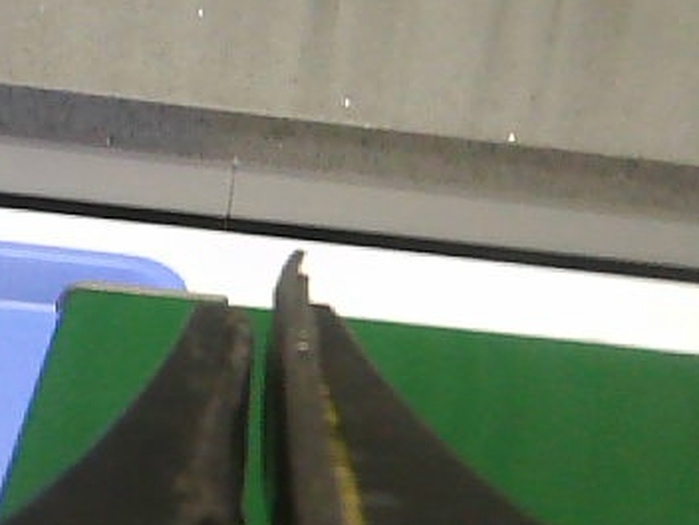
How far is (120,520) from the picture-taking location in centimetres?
6.8

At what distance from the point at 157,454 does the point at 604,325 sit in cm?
59.6

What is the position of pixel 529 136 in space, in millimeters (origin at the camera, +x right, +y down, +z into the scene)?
(117, -83, 647)

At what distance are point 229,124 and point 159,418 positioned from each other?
1.786 ft

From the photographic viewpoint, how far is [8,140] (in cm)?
61.3

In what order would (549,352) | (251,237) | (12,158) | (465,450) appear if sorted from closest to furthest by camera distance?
(465,450)
(549,352)
(12,158)
(251,237)

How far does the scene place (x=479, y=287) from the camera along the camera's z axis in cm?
65.9

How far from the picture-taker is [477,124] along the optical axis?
65.3cm

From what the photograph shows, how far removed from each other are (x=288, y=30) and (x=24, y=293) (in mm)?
314

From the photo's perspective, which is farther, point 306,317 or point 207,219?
point 207,219

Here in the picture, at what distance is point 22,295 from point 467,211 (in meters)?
0.294

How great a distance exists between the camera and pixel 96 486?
2.87 inches

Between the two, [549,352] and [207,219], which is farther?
[207,219]

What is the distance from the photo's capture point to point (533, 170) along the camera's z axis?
2.128ft

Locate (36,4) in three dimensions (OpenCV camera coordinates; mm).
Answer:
(-237, -194, 713)

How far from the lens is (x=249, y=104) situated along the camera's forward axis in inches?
24.51

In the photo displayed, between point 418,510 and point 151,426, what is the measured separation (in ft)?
0.079

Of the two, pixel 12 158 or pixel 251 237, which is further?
pixel 251 237

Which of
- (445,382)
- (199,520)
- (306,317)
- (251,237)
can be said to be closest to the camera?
(199,520)

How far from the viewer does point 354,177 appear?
64.5cm

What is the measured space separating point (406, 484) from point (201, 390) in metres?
0.022

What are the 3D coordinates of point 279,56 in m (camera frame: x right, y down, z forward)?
(-0.051, -0.150, 0.702)

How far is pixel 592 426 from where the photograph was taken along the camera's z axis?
44.7 centimetres
